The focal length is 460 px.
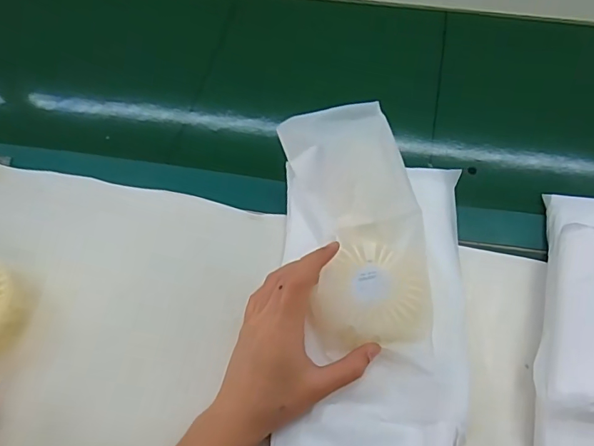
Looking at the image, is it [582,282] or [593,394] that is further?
[582,282]

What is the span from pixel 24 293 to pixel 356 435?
0.306 metres

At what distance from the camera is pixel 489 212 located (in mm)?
437

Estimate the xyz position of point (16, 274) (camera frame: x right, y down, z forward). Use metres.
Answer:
(-0.233, 0.045, 0.421)

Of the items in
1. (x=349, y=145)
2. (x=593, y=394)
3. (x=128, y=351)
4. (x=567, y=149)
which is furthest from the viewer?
(x=567, y=149)

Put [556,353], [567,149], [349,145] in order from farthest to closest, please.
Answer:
[567,149], [349,145], [556,353]

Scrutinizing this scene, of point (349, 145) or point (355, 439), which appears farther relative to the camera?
point (349, 145)

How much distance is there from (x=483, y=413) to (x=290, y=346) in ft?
0.546

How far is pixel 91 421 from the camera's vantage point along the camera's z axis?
457 mm

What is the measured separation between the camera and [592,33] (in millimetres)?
1007

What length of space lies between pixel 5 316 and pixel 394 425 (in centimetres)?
33.1

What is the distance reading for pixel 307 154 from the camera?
0.405 meters

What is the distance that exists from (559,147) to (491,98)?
0.218m

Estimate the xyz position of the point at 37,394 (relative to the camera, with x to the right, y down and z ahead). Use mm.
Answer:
(-224, 151, 425)

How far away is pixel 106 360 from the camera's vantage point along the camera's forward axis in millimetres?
477

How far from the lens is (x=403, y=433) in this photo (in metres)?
0.318

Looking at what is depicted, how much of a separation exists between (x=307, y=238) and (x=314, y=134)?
8.9cm

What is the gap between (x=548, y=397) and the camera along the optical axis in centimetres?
30.5

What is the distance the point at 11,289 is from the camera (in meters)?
0.415

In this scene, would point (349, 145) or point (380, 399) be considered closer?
point (380, 399)

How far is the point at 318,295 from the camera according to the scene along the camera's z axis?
1.172 ft

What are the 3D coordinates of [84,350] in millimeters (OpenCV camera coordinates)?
(-199, 123, 462)

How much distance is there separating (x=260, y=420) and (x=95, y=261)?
247mm
